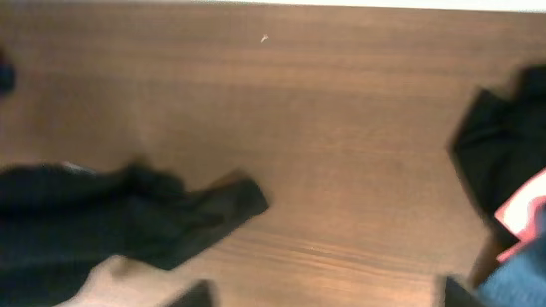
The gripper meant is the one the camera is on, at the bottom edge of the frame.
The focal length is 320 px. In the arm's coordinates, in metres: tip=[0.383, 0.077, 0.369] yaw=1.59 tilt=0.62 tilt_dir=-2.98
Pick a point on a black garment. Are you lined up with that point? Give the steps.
Black garment: at (521, 131)
Where the gripper would land, going straight down: (343, 250)
Gap right in the image ≈ 0.233 m
Gap up in the image ≈ 0.156 m
Image right, in the arm's axes = (cos(yaw), sin(yaw)) = (cos(1.59), sin(1.59)) = (-0.019, 1.000)
Image up, in the arm's axes = (-sin(yaw), cos(yaw)) = (-1.000, -0.019)
Move = gap right × image right + gap up × image up = 0.233 × (-0.019, 1.000) + 0.156 × (-1.000, -0.019) = (-0.160, 0.230) m
Target = tip + move = (0.383, 0.077) + (-0.160, 0.230) = (0.223, 0.307) m
Distance to move = √((-0.160)² + 0.230²) = 0.280 m
Lined up (within 0.02 m)? 0.280 ≥ 0.02, so no
